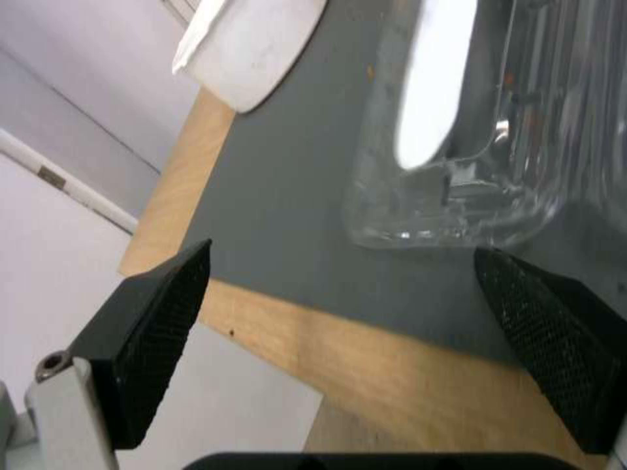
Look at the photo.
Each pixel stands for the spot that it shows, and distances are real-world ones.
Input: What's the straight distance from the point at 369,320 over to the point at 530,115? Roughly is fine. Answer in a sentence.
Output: The direct distance between the point at 369,320 and the point at 530,115 works out to 99 mm.
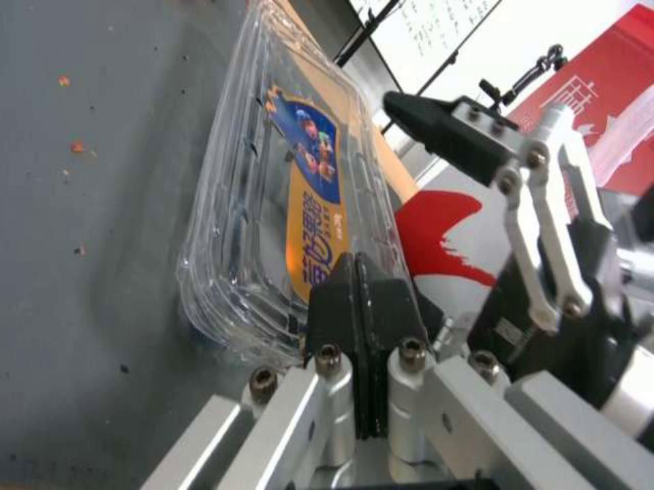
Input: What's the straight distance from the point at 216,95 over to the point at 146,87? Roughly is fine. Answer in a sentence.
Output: The direct distance between the point at 216,95 and the point at 146,87 works out to 59 mm.
